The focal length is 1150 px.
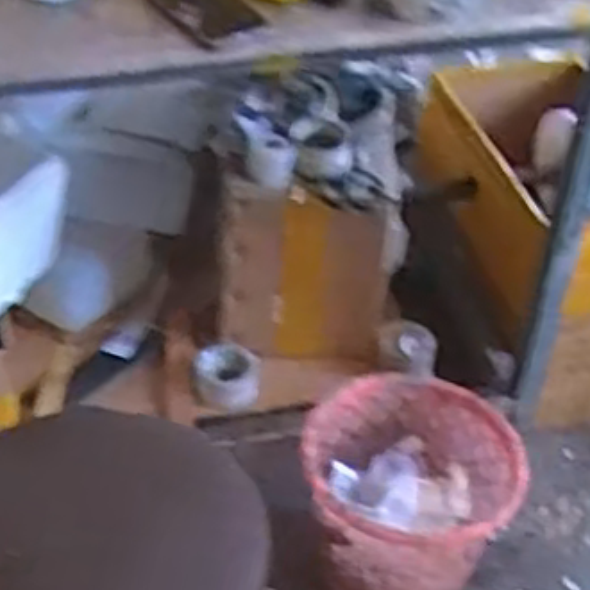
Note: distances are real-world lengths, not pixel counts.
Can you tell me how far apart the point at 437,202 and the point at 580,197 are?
455 mm

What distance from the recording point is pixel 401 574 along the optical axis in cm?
143.9

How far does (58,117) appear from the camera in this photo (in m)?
1.72

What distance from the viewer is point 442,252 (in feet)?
6.09

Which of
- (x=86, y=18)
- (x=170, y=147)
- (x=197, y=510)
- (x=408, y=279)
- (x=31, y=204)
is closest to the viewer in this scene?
(x=197, y=510)

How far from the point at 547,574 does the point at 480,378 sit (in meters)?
0.32

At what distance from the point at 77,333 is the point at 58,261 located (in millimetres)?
123

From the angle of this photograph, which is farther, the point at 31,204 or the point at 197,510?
the point at 31,204

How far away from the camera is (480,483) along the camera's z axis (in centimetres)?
157.7

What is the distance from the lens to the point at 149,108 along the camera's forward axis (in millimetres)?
1700

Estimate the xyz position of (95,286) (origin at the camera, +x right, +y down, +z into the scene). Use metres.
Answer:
(-0.303, -0.012, 1.739)

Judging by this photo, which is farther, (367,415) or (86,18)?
(367,415)

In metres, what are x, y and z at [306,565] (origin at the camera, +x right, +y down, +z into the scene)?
(0.016, 0.372, 1.567)

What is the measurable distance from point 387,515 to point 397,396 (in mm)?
183

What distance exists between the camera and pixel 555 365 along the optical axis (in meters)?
1.72

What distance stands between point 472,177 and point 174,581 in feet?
3.07

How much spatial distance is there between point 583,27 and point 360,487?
0.61m

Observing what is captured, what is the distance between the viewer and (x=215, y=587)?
106.5 cm

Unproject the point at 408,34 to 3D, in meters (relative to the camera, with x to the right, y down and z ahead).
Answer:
(0.115, -0.265, 1.207)

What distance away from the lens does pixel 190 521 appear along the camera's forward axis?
1.03 meters

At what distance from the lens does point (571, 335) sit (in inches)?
67.57

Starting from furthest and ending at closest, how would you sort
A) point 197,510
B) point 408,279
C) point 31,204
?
point 408,279
point 31,204
point 197,510

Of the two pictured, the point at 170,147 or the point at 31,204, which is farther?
the point at 170,147
